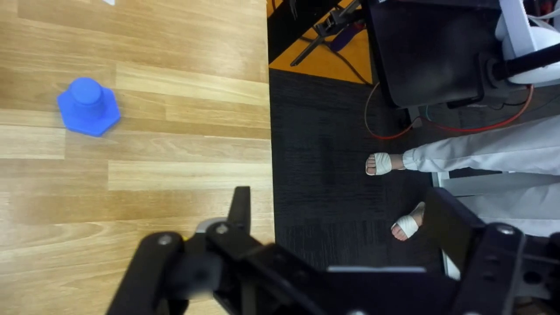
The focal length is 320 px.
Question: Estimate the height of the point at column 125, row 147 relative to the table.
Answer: 0.0 cm

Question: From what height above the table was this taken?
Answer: 32.1 cm

